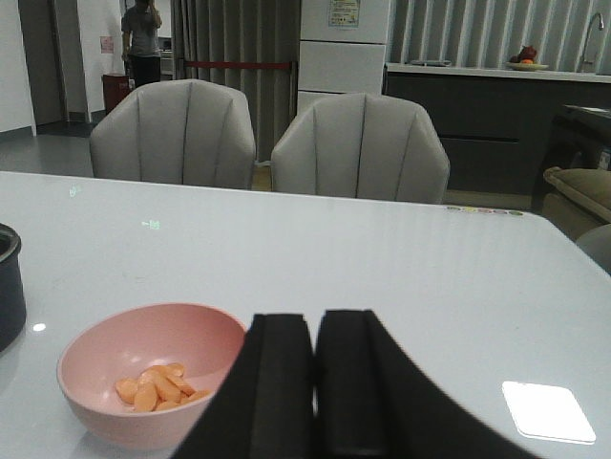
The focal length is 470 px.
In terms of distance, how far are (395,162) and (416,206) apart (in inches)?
17.11

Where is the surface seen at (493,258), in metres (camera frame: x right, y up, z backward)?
(0.275, -0.058, -0.681)

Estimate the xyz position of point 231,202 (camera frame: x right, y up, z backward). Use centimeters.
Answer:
(-13.2, 3.0, -86.9)

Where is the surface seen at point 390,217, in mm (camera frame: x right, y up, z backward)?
(156, 2, -830)

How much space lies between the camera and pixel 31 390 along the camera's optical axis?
1.264 ft

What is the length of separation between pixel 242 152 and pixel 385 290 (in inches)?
32.53

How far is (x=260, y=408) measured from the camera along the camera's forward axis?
0.080m

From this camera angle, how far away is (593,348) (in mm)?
483

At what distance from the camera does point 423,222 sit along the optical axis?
0.810 metres

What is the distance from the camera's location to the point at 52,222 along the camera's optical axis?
2.405ft

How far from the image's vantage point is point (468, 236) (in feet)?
2.484

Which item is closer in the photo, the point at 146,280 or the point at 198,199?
the point at 146,280

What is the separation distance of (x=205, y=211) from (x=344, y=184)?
624 mm

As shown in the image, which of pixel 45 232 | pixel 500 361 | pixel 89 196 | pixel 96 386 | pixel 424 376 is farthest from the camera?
pixel 89 196

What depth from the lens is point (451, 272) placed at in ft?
2.081

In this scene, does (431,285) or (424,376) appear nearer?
(424,376)

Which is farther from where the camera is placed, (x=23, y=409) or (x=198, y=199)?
(x=198, y=199)

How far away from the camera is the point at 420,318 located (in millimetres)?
519

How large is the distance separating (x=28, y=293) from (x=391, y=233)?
50.7cm

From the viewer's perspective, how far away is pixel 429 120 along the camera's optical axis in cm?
129.1

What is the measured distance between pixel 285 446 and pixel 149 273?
1.808ft

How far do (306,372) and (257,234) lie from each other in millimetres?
638

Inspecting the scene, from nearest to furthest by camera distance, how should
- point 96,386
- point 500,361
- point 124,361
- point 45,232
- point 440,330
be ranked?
point 96,386, point 124,361, point 500,361, point 440,330, point 45,232
